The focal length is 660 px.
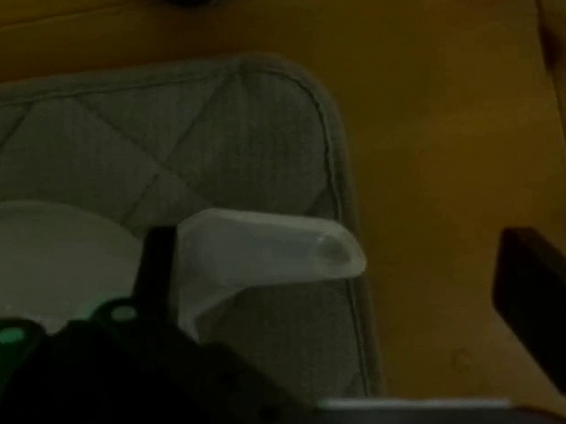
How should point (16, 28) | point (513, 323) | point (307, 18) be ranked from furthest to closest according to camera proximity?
point (307, 18), point (16, 28), point (513, 323)

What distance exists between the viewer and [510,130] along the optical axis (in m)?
0.28

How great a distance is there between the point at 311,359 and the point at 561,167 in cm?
13.2

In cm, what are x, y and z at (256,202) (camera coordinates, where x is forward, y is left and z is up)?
(26.0, 1.1, 0.4)

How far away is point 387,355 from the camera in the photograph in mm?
278

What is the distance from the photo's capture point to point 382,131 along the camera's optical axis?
0.27m

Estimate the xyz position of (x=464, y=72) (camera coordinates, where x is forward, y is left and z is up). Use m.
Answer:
(0.279, -0.074, 0.058)

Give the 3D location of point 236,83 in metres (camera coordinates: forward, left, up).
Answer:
(0.257, 0.018, 0.050)

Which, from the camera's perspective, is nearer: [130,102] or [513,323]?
[513,323]

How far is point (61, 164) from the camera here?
0.24 metres

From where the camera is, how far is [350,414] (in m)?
0.10

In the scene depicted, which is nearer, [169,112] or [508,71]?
[169,112]

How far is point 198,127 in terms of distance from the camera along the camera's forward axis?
254 mm

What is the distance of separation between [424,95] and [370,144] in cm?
3.0

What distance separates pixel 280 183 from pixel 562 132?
12.3cm

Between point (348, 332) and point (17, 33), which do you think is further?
point (348, 332)

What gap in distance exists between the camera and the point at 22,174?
242 millimetres

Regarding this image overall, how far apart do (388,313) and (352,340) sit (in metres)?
0.02

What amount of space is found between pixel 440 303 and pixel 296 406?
20.1cm

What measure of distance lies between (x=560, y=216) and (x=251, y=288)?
0.13 meters

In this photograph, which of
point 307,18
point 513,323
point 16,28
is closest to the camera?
point 513,323

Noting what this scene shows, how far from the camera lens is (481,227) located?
284 millimetres

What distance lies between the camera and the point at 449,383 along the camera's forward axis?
0.28 m
